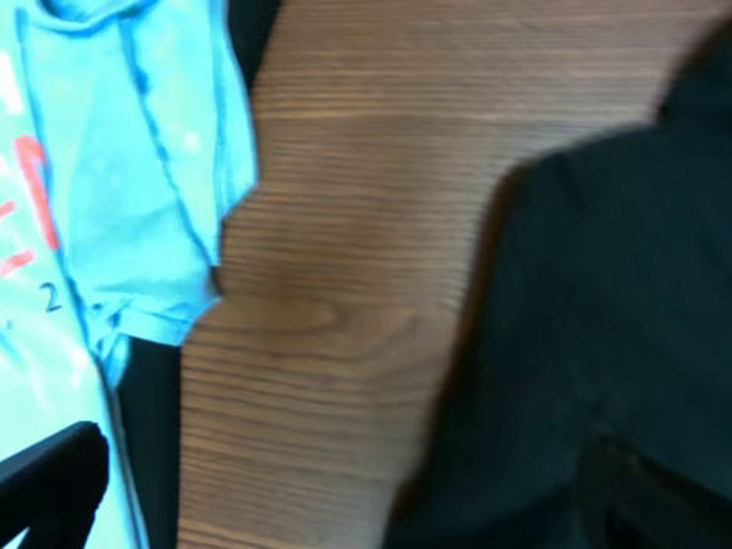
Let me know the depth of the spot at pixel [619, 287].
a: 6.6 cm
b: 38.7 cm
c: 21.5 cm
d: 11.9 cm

c

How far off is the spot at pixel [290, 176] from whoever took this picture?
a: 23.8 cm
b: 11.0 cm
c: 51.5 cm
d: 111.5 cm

a

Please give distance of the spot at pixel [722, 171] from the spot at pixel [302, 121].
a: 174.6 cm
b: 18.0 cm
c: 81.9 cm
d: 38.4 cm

b

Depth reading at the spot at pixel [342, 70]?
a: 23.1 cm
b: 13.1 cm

a

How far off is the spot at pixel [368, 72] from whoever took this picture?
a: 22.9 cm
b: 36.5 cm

a

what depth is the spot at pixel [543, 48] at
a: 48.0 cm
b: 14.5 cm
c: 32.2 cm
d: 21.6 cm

d

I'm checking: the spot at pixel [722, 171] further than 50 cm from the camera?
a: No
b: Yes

a

